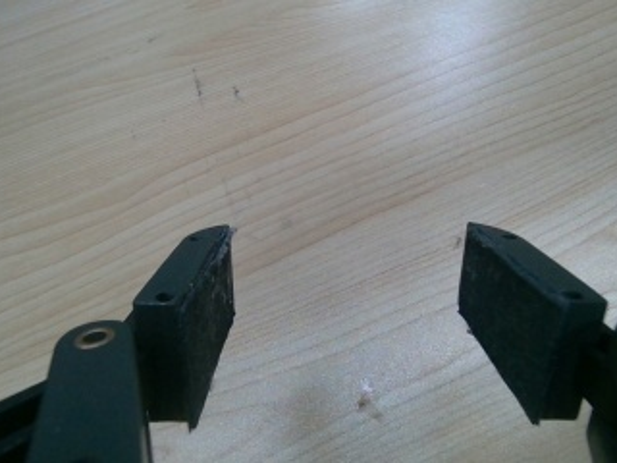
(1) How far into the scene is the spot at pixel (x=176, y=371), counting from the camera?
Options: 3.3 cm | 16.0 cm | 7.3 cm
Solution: 7.3 cm
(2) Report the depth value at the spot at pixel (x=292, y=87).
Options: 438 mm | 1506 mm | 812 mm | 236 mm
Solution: 236 mm
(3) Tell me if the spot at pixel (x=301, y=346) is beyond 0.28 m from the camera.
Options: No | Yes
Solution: No
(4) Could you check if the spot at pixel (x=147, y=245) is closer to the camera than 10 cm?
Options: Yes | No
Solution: No
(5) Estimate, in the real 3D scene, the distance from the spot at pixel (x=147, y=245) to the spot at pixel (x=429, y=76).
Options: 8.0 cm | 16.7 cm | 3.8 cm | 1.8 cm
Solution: 16.7 cm
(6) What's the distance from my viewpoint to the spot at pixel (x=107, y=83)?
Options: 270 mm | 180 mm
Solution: 270 mm
